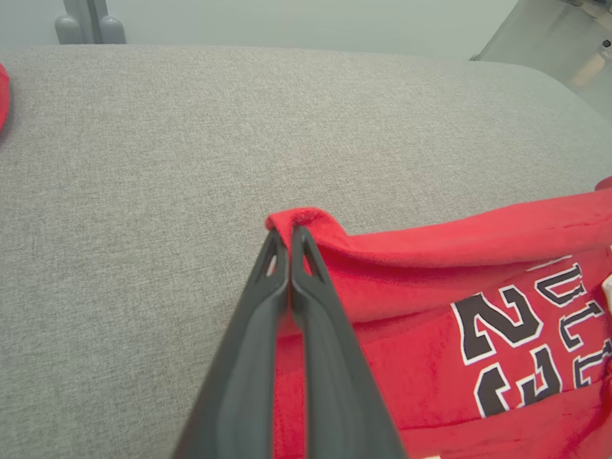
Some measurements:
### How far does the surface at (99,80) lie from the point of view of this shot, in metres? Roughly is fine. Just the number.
0.23

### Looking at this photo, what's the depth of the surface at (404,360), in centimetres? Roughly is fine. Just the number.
19

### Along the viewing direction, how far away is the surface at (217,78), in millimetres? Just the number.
277

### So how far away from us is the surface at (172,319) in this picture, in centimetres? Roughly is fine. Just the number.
16

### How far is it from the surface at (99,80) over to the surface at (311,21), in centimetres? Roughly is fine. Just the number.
52

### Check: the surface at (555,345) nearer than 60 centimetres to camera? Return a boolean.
true

